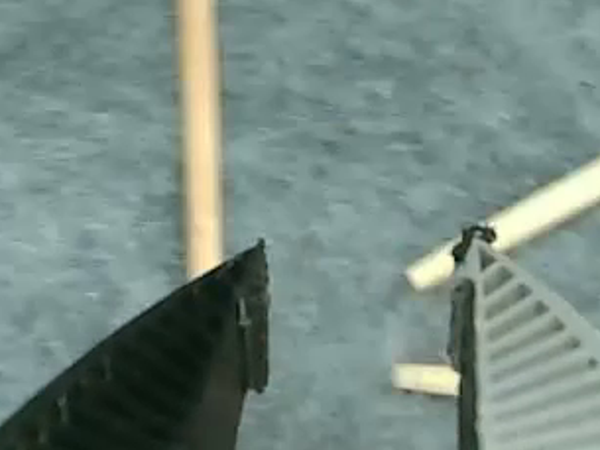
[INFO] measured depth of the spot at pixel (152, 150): 15.4 cm
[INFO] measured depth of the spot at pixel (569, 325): 11.0 cm
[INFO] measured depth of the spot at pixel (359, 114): 14.9 cm
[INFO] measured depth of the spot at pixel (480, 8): 14.3 cm
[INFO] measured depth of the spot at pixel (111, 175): 15.6 cm
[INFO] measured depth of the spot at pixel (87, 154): 15.5 cm
